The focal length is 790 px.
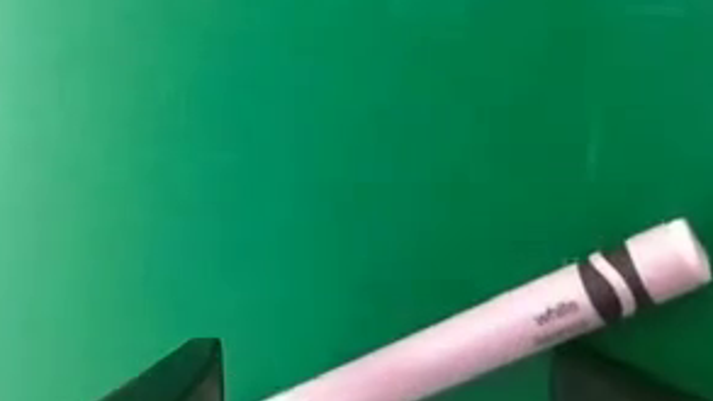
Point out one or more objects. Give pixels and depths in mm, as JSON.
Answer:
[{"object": "white crayon", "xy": [473, 351], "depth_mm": 107}]

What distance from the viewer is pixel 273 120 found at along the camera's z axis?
10.7 cm

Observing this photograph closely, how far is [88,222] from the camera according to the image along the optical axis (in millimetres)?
121

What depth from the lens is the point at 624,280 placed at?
0.322ft

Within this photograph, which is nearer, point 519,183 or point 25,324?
point 519,183

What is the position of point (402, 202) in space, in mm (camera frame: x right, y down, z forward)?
(6, 0, 106)

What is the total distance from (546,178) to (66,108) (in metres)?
0.069

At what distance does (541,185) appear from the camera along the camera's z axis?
10.1cm

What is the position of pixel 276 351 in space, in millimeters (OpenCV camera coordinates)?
(-12, 23, 119)

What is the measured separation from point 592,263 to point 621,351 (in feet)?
0.047

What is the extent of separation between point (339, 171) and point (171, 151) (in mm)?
25

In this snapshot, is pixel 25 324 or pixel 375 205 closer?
pixel 375 205

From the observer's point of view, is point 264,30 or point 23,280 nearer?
point 264,30

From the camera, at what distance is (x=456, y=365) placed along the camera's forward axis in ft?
0.357

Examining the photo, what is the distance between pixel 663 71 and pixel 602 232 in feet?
0.068

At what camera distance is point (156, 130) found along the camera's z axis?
0.369ft

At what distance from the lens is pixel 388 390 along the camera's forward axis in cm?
11.3

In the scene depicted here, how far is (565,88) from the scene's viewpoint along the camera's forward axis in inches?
3.79
